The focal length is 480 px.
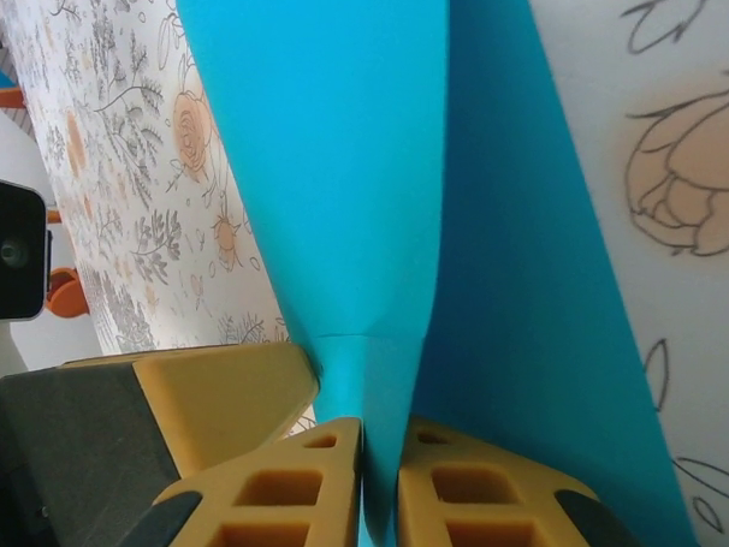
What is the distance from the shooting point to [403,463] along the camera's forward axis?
0.07 m

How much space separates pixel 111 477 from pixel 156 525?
5.5cm

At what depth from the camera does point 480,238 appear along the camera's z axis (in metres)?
0.07

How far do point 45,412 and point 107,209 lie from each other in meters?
0.23

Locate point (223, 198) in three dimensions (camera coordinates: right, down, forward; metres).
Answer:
(-0.046, -0.024, 0.153)

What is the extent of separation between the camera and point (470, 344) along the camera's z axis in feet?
0.27

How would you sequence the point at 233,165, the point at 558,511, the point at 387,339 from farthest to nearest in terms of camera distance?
the point at 233,165 → the point at 387,339 → the point at 558,511

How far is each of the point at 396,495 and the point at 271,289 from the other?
8.2 cm

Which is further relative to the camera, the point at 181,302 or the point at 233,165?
the point at 181,302

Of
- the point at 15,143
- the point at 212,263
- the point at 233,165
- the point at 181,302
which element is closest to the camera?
the point at 233,165

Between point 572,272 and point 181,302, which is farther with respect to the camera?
point 181,302

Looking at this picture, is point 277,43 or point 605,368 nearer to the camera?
point 605,368

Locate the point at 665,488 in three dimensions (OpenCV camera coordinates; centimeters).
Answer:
(4.0, 2.8, 6.2)

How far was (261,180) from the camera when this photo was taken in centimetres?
12.7

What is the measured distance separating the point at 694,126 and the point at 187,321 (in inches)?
8.51

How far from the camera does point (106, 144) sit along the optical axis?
0.26m

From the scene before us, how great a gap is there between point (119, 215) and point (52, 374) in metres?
0.20

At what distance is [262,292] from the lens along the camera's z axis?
0.486 feet

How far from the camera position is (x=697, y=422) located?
57mm

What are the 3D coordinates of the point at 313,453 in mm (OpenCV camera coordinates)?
(-8, 29, 76)

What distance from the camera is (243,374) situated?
0.380ft

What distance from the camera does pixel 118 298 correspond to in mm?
359
